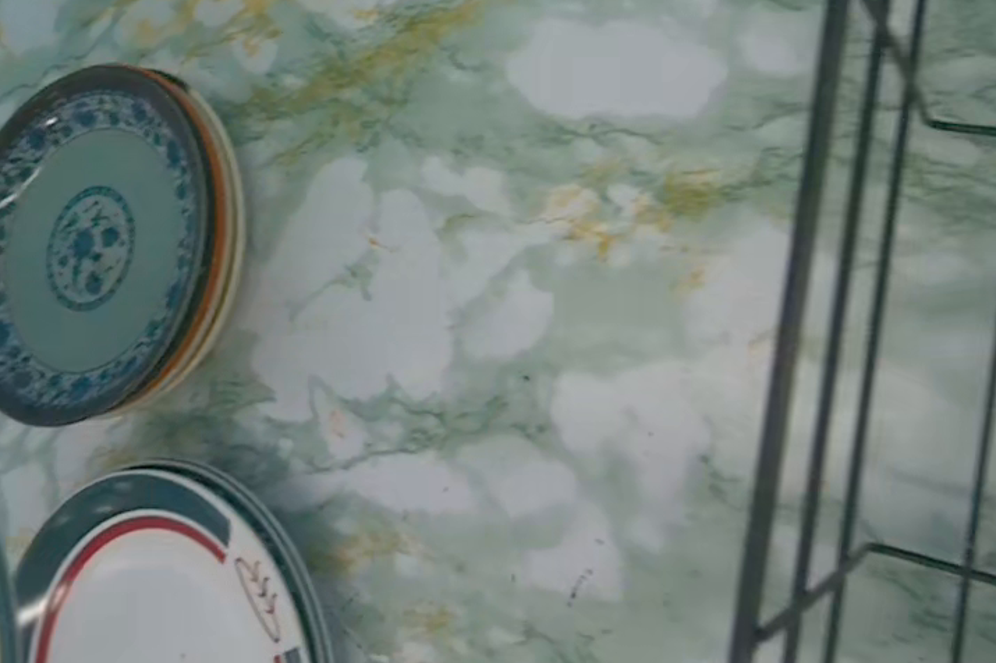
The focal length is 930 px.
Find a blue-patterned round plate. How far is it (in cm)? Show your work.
Position in the image: (84, 220)
Endpoints: (76, 419), (88, 68)
Apparent span = sqrt((88 - 76)^2 + (419 - 68)^2) = 351 px
Actual span ≈ 14.9 cm
Distance from the camera = focal length * actual span / apparent span = 930 * 14.9 / 351 = 39.5 cm
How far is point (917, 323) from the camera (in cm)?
29.3
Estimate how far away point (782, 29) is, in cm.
32.6
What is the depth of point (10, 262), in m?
0.440
